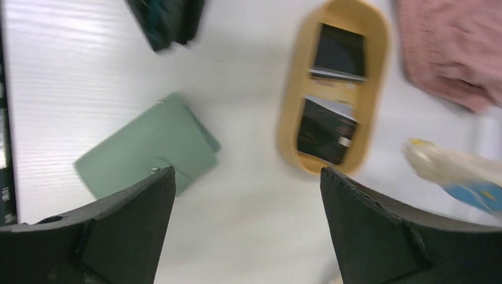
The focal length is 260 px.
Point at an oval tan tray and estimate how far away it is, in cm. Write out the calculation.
Pixel: (351, 15)
Endpoints: (289, 77), (379, 96)
Size in the image = √((379 - 289)² + (96 - 77)²) = 92 px
Physical size ≈ 10.6 cm
Distance from the camera = focal length × physical size / size in the image = 260 × 10.6 / 92 = 30.0 cm
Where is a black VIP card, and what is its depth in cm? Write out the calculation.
Pixel: (328, 125)
Endpoints: (318, 157), (333, 102)
Size in the image = √((333 - 318)² + (157 - 102)²) = 57 px
Physical size ≈ 6.7 cm
Distance from the camera = focal length × physical size / size in the image = 260 × 6.7 / 57 = 30.6 cm
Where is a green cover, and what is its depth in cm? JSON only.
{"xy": [164, 140], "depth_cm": 23.0}
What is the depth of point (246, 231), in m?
0.291
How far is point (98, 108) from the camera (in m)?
0.228
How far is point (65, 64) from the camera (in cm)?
21.7
